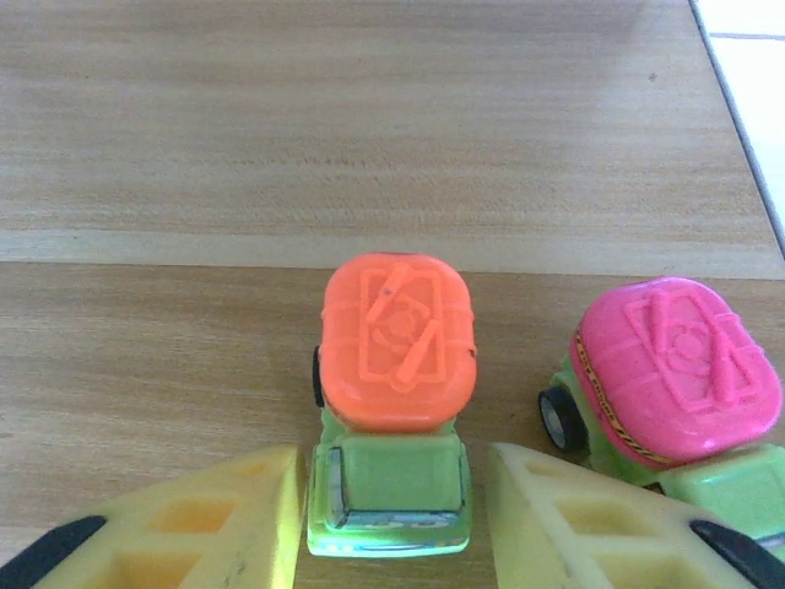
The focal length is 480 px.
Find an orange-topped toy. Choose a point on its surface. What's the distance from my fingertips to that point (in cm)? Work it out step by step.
Where the fingertips would meet: at (397, 467), depth ≈ 9.4 cm
Orange-topped toy: at (395, 344), depth ≈ 7.6 cm
Forward = object depth - fingertip depth = 7.6 - 9.4 = -1.8 cm
Right of the fingertips ≈ -0.1 cm
Down from the fingertips ≈ -2.6 cm
Total distance = √(forward² + right² + down²) = √((-1.8)² + (-0.1)² + (-2.6)²) = 3.2 cm
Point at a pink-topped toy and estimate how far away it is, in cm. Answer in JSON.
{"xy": [681, 362], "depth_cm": 7.6}
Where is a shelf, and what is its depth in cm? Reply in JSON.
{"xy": [368, 123], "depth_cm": 14.3}
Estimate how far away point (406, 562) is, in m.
0.09
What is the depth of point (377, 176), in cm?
13.4
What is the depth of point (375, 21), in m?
0.16
